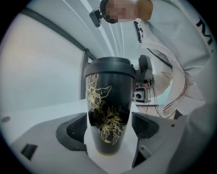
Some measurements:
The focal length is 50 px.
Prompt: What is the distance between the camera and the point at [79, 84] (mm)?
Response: around 959 millimetres

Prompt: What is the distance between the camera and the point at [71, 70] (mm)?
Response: around 759 millimetres

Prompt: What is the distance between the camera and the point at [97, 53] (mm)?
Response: around 1215 millimetres

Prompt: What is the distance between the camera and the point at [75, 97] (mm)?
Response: around 857 millimetres

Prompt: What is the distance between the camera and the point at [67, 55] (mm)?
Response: around 643 millimetres

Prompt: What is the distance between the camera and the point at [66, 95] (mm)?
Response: around 689 millimetres

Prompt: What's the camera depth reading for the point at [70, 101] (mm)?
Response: around 748 millimetres

